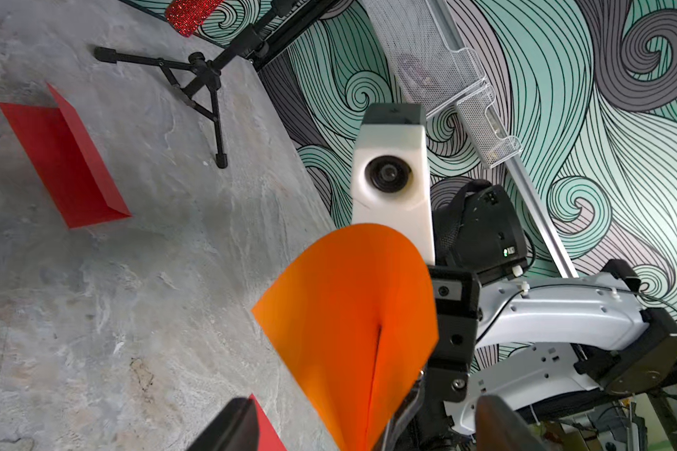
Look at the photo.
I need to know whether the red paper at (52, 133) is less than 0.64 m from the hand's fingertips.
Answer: yes
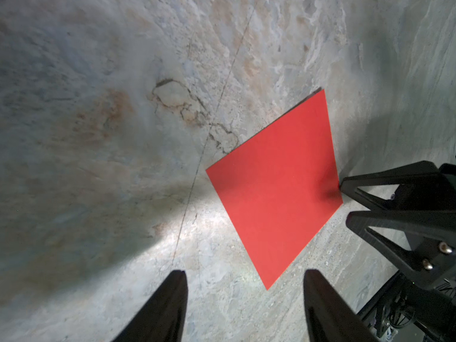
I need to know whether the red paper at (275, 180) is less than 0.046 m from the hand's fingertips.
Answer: no
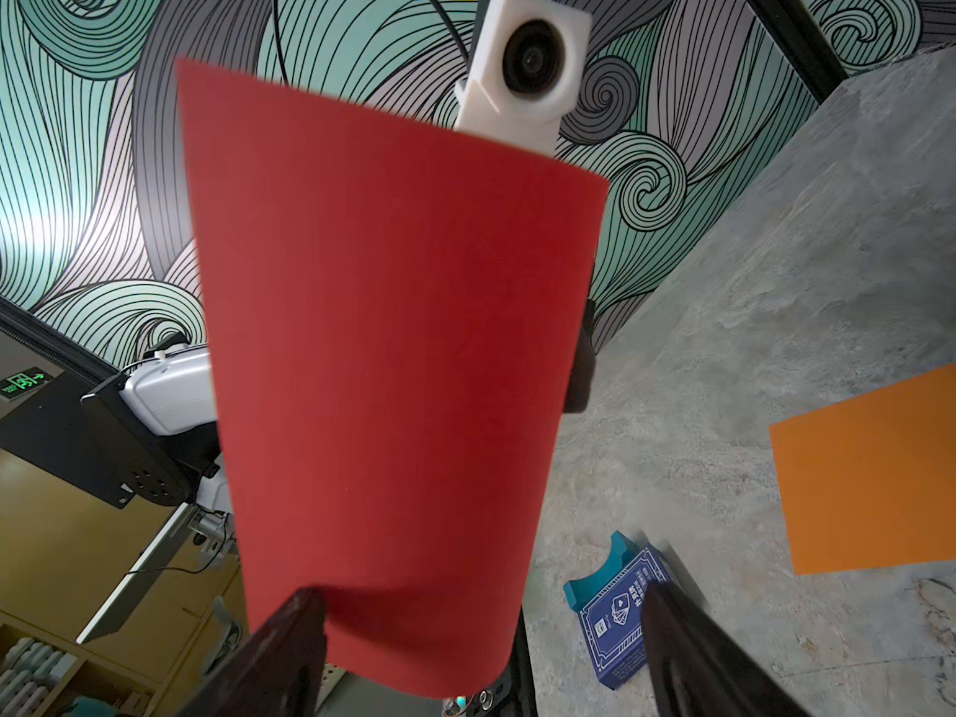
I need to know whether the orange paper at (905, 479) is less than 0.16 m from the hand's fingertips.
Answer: no
